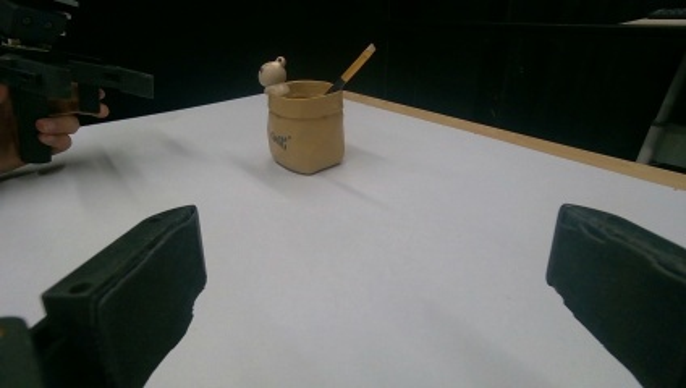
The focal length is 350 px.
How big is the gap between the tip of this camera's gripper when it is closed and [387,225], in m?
0.165

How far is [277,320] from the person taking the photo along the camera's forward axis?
19.4 centimetres

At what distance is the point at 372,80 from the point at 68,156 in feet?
4.270

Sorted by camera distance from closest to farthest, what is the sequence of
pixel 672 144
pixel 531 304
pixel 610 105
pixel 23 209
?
1. pixel 531 304
2. pixel 23 209
3. pixel 672 144
4. pixel 610 105

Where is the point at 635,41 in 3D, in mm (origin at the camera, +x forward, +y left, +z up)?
(880, -737, 385)

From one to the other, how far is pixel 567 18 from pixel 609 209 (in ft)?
5.466

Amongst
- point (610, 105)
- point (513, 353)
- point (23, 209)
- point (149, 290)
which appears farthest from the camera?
point (610, 105)

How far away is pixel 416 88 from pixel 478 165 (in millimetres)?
1300

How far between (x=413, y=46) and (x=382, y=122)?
1.146 meters

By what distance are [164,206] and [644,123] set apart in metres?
1.855

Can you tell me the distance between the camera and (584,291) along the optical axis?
7.6cm

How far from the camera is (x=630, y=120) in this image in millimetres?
1494

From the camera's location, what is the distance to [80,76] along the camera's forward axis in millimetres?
345

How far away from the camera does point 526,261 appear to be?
0.233 metres

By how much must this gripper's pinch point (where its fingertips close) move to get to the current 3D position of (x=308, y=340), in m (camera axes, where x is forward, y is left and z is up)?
(0.070, 0.027, -0.070)

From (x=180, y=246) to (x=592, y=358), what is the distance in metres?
0.195

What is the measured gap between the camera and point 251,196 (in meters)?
0.317

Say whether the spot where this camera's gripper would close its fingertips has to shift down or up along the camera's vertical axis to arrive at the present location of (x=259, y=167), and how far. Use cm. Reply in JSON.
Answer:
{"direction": "up", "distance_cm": 3.5}

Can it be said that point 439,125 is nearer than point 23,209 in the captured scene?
No

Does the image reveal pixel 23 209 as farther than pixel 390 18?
No

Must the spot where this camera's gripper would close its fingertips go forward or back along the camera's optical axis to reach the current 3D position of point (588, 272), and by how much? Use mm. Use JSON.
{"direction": "back", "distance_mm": 37}

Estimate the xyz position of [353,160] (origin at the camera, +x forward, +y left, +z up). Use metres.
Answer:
(0.384, -0.012, 0.036)

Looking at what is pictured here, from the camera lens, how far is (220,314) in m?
0.198

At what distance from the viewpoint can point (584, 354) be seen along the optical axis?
171mm

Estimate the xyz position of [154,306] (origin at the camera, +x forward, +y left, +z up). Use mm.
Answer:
(67, 36, -22)

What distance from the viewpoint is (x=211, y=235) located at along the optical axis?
0.873 feet

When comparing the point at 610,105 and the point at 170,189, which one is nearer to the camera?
the point at 170,189
